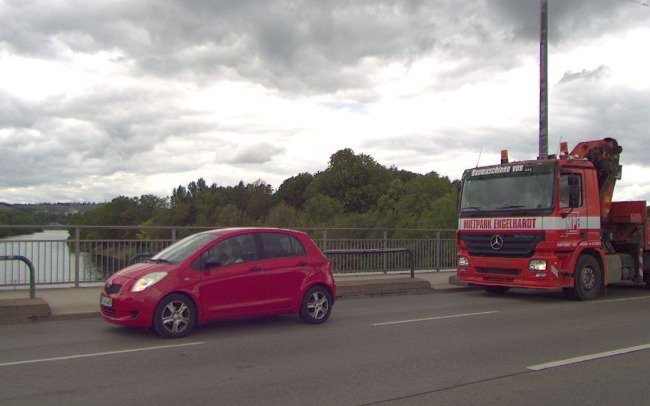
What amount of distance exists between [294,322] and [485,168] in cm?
694

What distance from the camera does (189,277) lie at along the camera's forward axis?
26.0ft

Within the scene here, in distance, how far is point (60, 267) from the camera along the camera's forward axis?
39.0ft

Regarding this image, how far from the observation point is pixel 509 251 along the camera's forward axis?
13195mm

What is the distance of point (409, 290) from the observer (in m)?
13.5

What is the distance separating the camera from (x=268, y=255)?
8.84 meters

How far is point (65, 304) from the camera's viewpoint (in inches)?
374

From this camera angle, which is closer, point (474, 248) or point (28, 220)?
point (28, 220)

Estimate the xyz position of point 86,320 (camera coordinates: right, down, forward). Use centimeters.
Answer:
(-371, 176, 865)

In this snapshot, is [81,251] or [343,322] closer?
[343,322]

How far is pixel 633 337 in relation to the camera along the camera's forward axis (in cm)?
771

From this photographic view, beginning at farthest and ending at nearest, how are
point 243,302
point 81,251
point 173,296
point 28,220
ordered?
point 81,251, point 28,220, point 243,302, point 173,296

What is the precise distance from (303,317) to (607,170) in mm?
8811

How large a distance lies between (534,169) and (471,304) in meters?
5.13

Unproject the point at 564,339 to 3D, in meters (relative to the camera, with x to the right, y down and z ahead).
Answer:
(2.93, 1.64, 7.65)

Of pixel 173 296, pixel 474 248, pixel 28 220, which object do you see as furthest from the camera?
pixel 474 248

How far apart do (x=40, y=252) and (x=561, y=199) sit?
35.8 feet

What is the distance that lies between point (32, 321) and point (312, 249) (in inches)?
177

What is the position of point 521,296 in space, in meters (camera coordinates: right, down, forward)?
(4.03, 1.88, 12.77)

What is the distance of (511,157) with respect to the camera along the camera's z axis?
13.6 meters

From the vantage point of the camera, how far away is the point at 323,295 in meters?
9.40

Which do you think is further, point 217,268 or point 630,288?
point 630,288

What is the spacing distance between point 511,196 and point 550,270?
8.84ft
